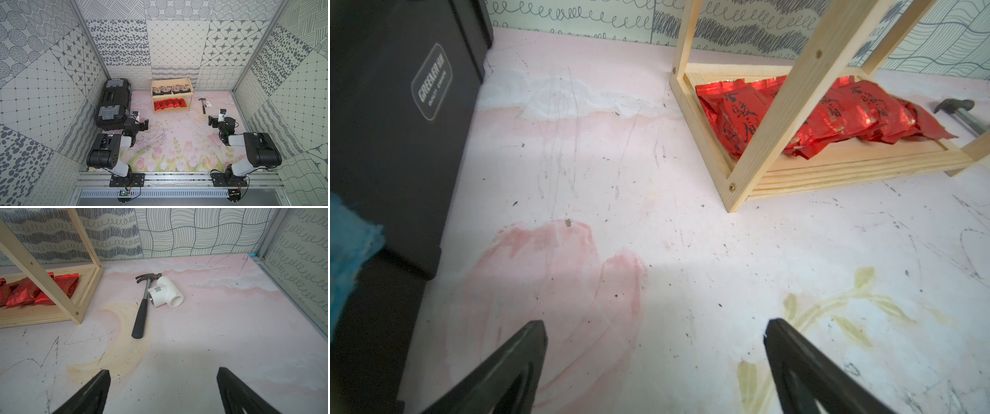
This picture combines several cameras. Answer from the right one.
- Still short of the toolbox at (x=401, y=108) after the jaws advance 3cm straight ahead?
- Yes
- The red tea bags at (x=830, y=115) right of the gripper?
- Yes
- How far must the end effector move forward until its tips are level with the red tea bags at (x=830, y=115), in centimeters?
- 15.6cm
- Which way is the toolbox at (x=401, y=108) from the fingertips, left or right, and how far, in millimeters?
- 128mm to the left
